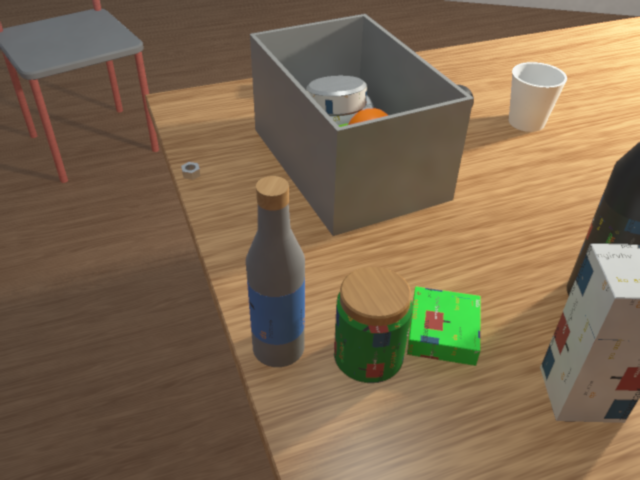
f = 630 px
Operator: Given the can near [339, 94] and the bottle near [276, 279], return the one farther from the camera.
1) the can 2) the bottle
Robot: 1) the can
Operator: Given the point at [541, 257] and the box near [598, 340], return the one farther from the camera.
1) the point at [541, 257] 2) the box near [598, 340]
Robot: 1) the point at [541, 257]
Operator: Given the point at [357, 39] and the point at [371, 375], return the one farther from the camera.
1) the point at [357, 39] 2) the point at [371, 375]
Robot: 1) the point at [357, 39]
Operator: Given the point at [565, 352] and the point at [373, 222], return the one farther from the camera.
1) the point at [373, 222] 2) the point at [565, 352]
Robot: 1) the point at [373, 222]
Operator: Given the point at [287, 277] and the point at [58, 435], return the one farther from the camera.
1) the point at [287, 277] 2) the point at [58, 435]
Robot: 2) the point at [58, 435]
